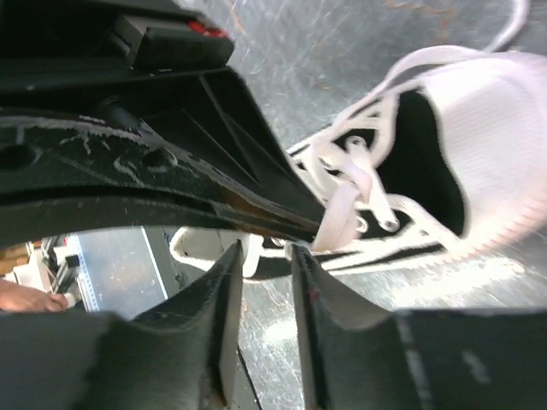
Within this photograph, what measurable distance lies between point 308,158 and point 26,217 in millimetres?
125

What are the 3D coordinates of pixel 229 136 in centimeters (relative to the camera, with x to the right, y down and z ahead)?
(-1.6, -2.6, 12.6)

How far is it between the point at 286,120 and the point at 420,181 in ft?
0.45

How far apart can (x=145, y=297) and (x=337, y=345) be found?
0.53m

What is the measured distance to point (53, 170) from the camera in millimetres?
79

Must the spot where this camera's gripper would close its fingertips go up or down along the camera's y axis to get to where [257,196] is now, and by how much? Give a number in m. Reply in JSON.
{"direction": "up", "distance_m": 0.024}

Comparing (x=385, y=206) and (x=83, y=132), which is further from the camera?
(x=385, y=206)

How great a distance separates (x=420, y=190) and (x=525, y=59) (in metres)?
0.07

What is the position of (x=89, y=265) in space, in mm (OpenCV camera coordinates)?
(-394, 128, 716)

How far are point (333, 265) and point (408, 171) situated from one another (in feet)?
0.22

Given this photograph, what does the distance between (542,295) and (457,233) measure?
59mm

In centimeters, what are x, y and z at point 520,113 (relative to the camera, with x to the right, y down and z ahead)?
(9.9, -3.7, 13.1)

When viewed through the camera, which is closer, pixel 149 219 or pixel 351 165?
pixel 149 219

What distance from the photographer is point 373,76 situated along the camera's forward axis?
0.692 feet

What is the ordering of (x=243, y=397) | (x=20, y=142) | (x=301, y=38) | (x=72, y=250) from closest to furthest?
(x=20, y=142)
(x=301, y=38)
(x=243, y=397)
(x=72, y=250)

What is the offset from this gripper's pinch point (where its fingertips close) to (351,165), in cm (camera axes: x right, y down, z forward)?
(4.1, -4.1, 1.7)

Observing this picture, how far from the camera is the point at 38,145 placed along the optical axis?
2.83 inches

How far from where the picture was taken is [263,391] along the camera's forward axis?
34.4 centimetres

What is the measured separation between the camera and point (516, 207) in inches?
5.46

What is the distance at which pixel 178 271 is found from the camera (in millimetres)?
427

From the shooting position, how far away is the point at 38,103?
7.5 cm

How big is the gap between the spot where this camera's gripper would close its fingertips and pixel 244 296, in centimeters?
20.9

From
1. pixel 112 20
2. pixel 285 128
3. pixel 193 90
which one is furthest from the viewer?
pixel 285 128

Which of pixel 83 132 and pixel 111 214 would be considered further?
pixel 111 214

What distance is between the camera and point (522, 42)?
157 millimetres

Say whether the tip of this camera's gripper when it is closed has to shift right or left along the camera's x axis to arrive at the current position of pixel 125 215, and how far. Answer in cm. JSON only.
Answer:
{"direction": "left", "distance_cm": 4.6}

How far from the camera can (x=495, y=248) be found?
0.18 metres
